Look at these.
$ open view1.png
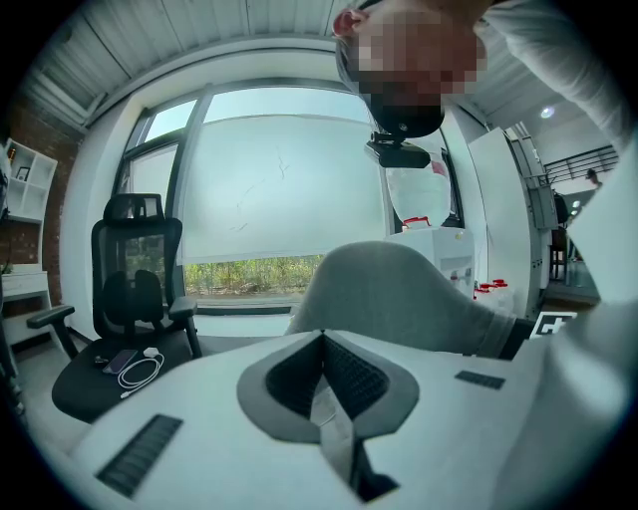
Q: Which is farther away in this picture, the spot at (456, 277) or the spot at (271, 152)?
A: Probably the spot at (271, 152).
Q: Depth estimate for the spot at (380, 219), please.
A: 43.9 inches from the camera.
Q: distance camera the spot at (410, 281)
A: Approximately 11.6 inches.
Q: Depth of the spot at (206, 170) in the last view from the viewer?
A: It's roughly 36.4 inches from the lens.
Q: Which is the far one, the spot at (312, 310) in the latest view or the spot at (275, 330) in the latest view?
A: The spot at (275, 330) in the latest view sits farther back.
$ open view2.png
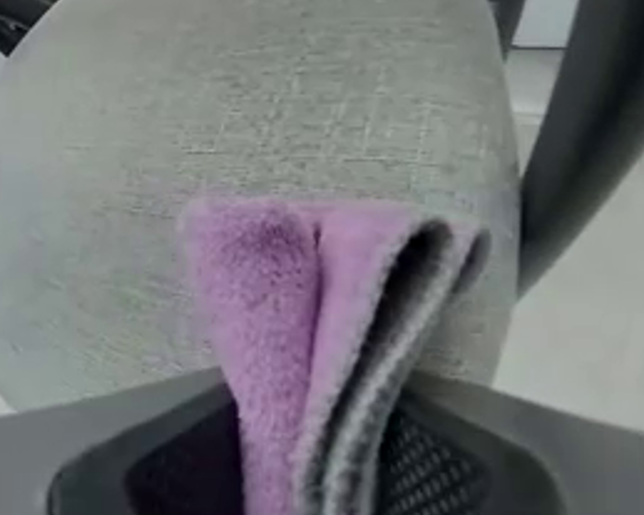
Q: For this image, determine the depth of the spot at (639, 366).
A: Its depth is about 17.8 inches.
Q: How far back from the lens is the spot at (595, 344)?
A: Depth: 18.8 inches.
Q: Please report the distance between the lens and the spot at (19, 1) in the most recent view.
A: It's roughly 10.5 inches from the lens.
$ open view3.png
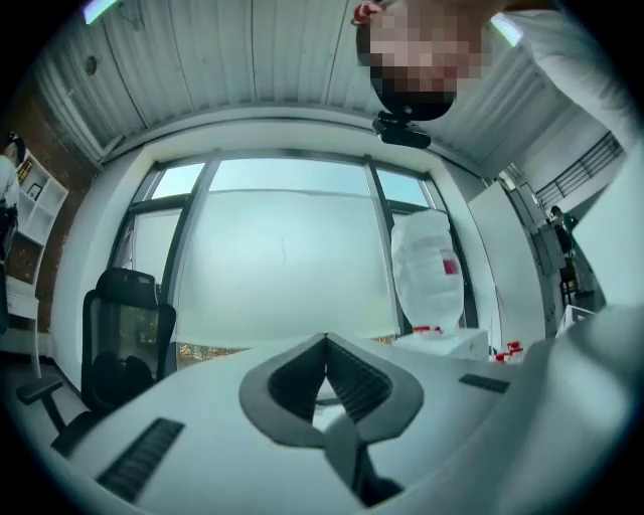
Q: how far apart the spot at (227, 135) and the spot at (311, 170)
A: roughly 38.4 inches
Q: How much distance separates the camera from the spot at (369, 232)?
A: Depth: 49.1 inches.
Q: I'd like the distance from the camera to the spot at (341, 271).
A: Its depth is about 43.1 inches.
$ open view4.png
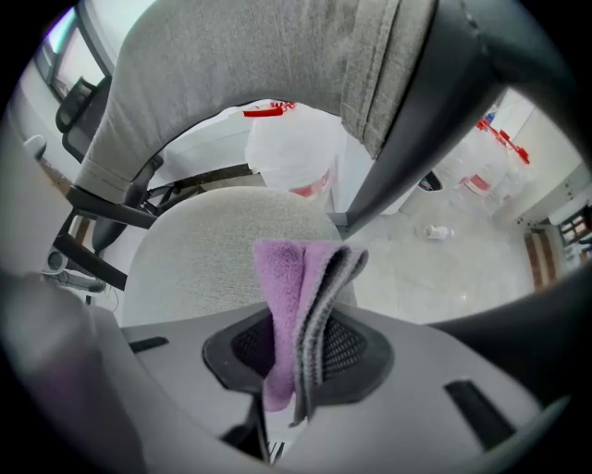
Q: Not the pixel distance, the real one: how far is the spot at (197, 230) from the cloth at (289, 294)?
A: Straight line: 7.7 inches.
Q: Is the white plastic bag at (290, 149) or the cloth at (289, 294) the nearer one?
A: The cloth sits closer.
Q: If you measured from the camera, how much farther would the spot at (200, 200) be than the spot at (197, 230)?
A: My estimate is 1.3 inches.
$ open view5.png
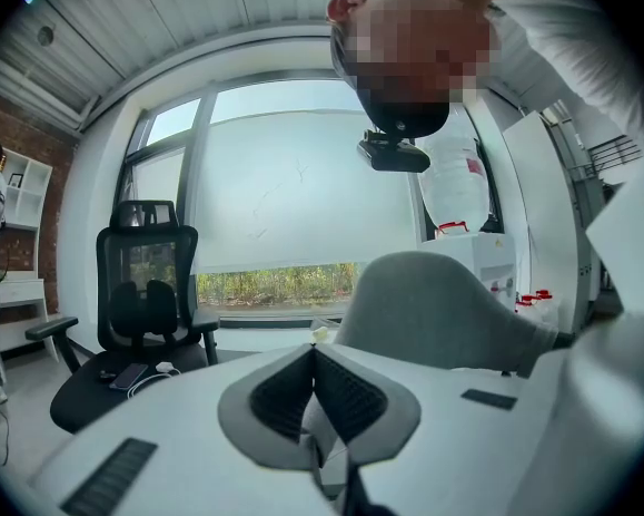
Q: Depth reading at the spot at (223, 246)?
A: I'd estimate 40.8 inches.
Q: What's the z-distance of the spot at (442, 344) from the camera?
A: 11.1 inches from the camera.
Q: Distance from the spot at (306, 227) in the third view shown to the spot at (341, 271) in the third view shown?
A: Best guess: 17.7 inches.
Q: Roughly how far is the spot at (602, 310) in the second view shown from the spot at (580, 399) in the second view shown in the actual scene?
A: Just about 5.1 inches.
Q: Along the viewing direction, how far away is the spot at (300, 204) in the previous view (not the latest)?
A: 7.4 inches.
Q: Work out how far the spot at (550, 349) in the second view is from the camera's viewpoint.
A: 19.6 inches.
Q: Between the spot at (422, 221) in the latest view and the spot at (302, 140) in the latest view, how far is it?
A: That's roughly 40.2 inches.
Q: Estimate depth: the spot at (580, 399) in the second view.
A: I'd estimate 18.8 inches.
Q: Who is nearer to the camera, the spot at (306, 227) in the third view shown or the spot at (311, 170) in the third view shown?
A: I'd say the spot at (306, 227) in the third view shown.
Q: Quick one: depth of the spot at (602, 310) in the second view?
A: It's 18.8 inches away.
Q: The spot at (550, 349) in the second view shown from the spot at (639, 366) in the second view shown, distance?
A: Roughly 5.5 inches.
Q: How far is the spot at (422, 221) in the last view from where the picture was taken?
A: I'd estimate 41.2 inches.
